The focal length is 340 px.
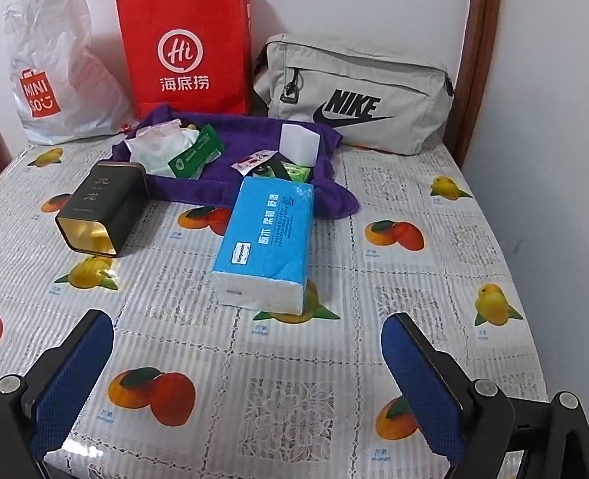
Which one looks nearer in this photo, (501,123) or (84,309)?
(84,309)

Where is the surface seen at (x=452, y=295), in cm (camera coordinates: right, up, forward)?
(19.3, -6.9, 37.6)

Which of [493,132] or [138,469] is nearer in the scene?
[138,469]

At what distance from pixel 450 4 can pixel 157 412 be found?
859 millimetres

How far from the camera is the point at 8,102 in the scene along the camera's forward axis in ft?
2.041

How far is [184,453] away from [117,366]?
109mm

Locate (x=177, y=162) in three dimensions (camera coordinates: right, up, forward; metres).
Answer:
(-0.167, 0.111, 0.459)

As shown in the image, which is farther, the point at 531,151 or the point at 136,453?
the point at 531,151

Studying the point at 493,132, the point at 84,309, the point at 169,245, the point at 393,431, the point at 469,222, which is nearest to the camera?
the point at 393,431

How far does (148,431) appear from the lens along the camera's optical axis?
9.45 inches

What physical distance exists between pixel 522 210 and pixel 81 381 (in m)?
0.694

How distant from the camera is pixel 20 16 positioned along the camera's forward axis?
330 millimetres

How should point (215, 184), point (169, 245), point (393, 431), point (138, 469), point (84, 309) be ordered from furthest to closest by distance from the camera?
1. point (215, 184)
2. point (169, 245)
3. point (84, 309)
4. point (393, 431)
5. point (138, 469)

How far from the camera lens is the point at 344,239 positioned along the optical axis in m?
0.425

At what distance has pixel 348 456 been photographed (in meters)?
0.244

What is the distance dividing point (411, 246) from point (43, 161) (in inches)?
25.97

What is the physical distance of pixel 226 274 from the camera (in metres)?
0.309

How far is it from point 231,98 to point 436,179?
0.398 meters

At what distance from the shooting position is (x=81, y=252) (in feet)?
1.228

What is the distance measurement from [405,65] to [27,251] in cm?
67.7

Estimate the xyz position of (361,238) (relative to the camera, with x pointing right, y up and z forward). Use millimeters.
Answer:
(86, 0, 427)

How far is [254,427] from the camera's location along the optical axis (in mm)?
257

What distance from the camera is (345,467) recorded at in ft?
0.778
